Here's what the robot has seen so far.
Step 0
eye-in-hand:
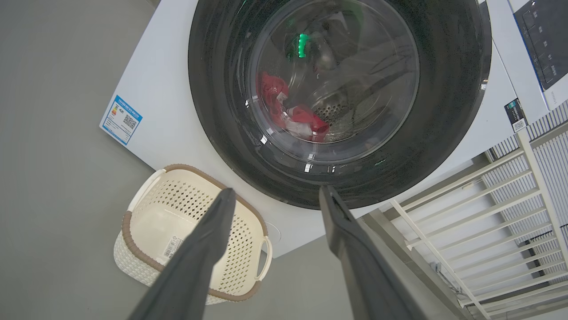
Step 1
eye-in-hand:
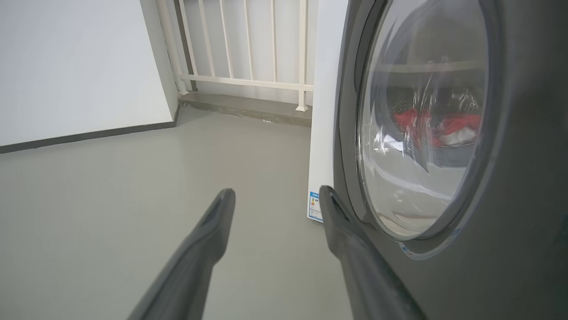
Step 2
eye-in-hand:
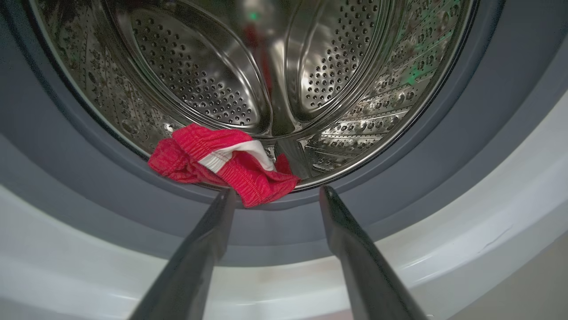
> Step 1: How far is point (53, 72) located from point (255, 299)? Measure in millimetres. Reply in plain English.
Close to 1609 millimeters.
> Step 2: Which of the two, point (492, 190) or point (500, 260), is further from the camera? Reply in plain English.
Point (500, 260) is further.
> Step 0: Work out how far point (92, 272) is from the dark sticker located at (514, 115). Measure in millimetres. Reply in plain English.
That's roughly 768 millimeters.
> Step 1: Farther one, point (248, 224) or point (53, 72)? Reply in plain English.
Point (53, 72) is farther.
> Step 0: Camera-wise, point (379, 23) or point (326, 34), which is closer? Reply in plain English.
Point (379, 23), by the look of it.
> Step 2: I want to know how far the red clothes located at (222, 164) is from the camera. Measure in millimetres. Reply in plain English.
It's roughly 193 millimeters from the lens.
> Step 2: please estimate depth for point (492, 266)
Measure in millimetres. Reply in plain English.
I'd estimate 197 millimeters.
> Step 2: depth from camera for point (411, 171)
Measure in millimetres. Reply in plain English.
The depth is 174 millimeters.
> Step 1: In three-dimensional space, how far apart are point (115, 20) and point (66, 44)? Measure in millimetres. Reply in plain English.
Somewhere around 300 millimeters.
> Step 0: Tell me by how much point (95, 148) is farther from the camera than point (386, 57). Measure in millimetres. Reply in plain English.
About 120 millimeters further away.
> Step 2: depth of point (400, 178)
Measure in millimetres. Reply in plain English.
179 millimeters or so.
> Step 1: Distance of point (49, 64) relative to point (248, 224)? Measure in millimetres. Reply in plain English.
~1466 millimeters
